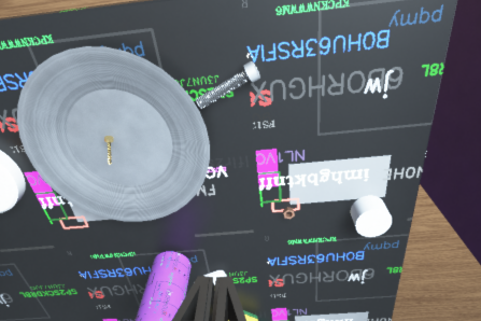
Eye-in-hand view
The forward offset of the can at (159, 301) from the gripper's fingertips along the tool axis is nineteen centimetres.
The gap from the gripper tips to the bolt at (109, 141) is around thirty-two centimetres.
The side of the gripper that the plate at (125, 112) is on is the left.
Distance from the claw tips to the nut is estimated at thirty-three centimetres.
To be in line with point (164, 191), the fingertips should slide nine centimetres left.
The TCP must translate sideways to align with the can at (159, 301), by nine centimetres left.
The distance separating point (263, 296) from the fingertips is forty-five centimetres.
